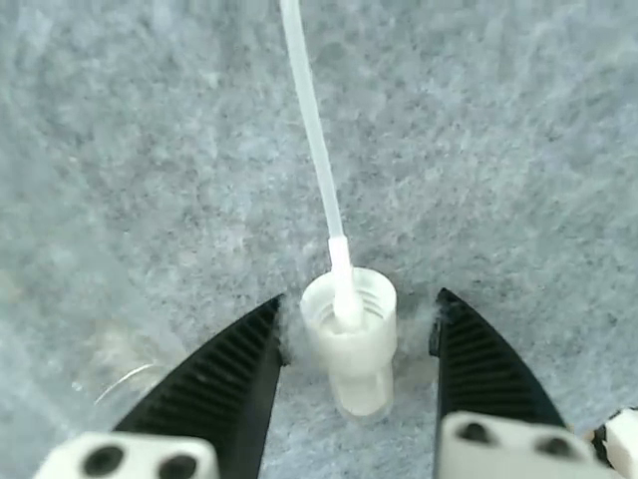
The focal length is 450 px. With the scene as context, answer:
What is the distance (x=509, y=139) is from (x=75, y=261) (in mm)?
107

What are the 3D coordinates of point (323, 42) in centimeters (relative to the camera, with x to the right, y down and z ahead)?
(0.1, -3.9, 8.9)

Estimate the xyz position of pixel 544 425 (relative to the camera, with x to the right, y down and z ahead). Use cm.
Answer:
(4.0, 3.3, 7.9)

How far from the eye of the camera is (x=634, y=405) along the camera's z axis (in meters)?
0.159

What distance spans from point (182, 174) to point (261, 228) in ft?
0.072

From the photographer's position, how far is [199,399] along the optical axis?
9.0 cm

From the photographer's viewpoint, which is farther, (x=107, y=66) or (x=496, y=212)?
(x=496, y=212)

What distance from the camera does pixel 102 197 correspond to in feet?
0.333

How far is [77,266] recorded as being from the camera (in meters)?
0.110

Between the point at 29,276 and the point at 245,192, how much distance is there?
0.058 m

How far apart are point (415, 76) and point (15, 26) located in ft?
0.253

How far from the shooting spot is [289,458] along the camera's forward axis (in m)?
0.159

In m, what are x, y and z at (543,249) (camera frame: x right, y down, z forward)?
(0.060, 0.003, 0.121)

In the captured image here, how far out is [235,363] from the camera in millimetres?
100

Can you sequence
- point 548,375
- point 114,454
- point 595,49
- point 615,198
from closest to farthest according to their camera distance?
point 114,454 < point 595,49 < point 615,198 < point 548,375

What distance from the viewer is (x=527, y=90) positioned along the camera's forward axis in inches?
3.86

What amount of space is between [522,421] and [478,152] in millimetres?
58

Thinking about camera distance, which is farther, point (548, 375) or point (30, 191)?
point (548, 375)

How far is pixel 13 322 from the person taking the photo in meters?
0.117

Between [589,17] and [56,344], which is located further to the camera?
[56,344]

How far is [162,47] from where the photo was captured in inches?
3.42

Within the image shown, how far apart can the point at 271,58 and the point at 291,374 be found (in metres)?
0.090

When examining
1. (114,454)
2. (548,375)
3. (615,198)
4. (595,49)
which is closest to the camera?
(114,454)
